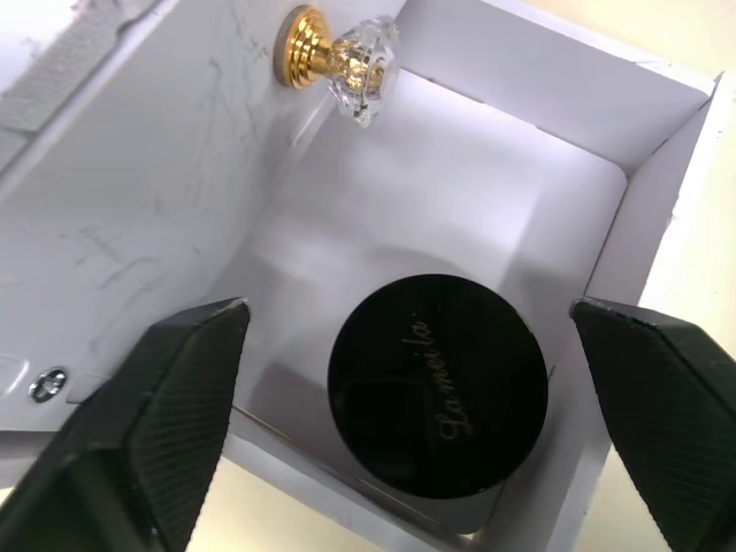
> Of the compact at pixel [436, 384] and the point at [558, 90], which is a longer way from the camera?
the point at [558, 90]
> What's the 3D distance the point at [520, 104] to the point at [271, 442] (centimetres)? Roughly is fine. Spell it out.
thirteen centimetres
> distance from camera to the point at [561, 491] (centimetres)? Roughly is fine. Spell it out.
nine centimetres
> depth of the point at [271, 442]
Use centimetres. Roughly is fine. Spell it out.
nine centimetres
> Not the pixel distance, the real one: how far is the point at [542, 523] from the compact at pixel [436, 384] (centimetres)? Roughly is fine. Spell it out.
four centimetres
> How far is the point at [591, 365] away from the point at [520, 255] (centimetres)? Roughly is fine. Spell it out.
seven centimetres
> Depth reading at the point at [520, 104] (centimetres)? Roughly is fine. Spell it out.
fifteen centimetres
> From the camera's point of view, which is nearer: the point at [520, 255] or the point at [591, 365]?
the point at [591, 365]
